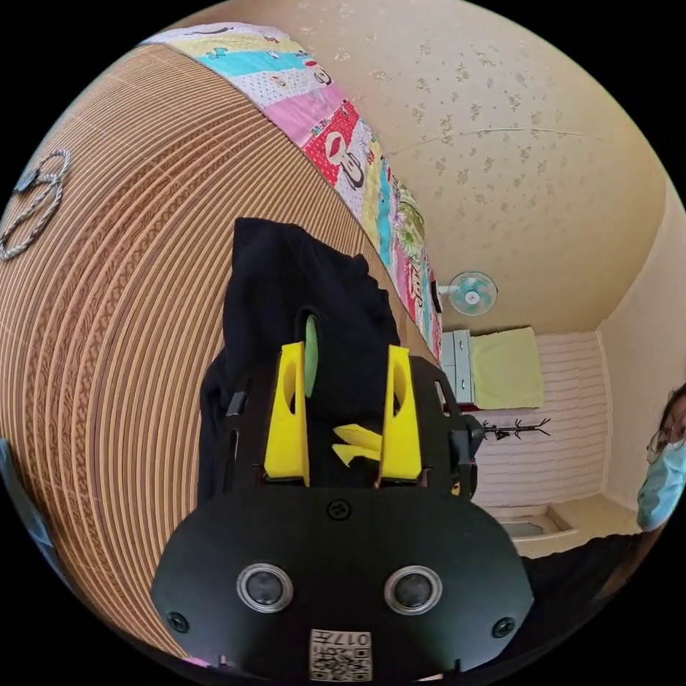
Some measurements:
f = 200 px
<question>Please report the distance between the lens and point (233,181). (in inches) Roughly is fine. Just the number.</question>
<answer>8</answer>
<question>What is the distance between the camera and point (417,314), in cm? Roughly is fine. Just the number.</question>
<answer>108</answer>
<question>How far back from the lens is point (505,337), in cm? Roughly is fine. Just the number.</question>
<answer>248</answer>
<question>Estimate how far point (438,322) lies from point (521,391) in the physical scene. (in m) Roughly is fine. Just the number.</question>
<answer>1.86</answer>
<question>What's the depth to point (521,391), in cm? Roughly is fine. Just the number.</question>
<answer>212</answer>
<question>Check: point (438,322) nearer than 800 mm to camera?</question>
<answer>no</answer>
